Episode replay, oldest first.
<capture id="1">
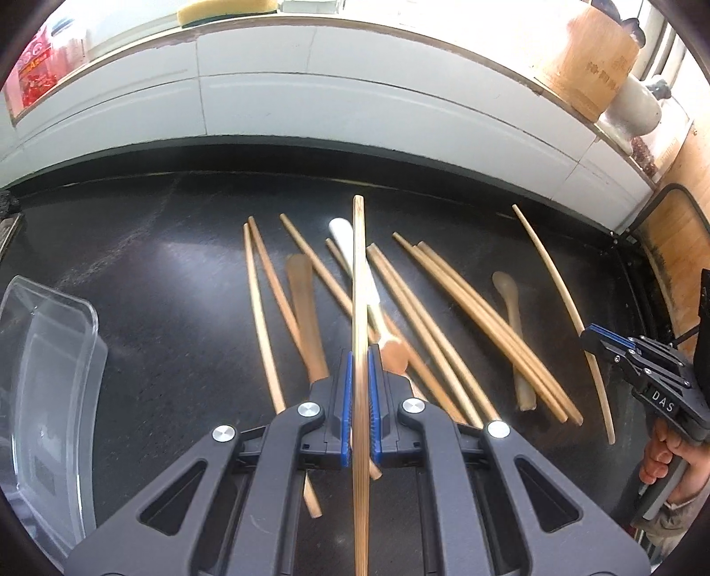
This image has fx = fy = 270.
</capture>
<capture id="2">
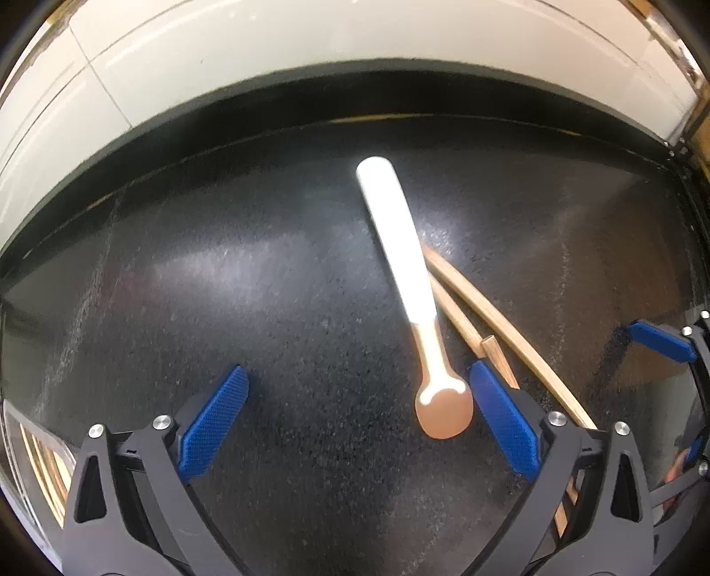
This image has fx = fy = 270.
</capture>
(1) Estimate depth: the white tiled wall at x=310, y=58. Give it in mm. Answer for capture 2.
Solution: 124
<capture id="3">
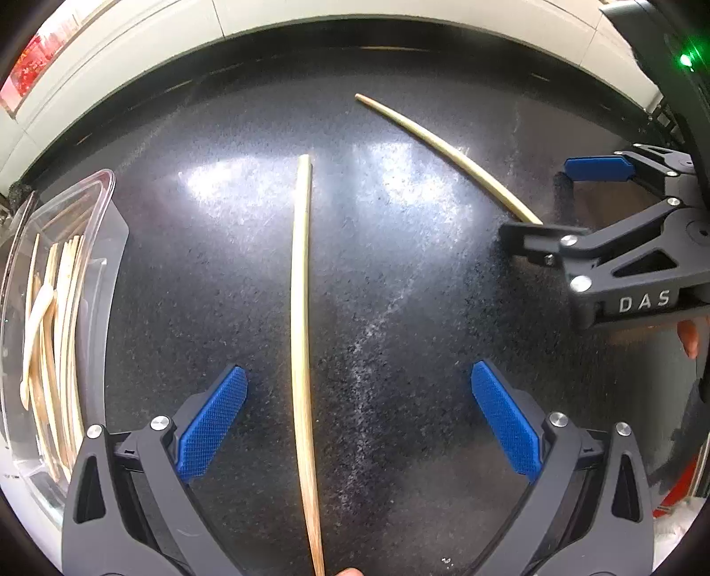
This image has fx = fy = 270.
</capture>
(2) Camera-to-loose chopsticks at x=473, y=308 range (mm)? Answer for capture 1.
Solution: 213
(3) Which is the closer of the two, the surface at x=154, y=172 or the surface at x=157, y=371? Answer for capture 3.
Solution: surface at x=157, y=371
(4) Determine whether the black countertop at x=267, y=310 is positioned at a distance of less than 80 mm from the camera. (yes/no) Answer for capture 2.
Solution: no
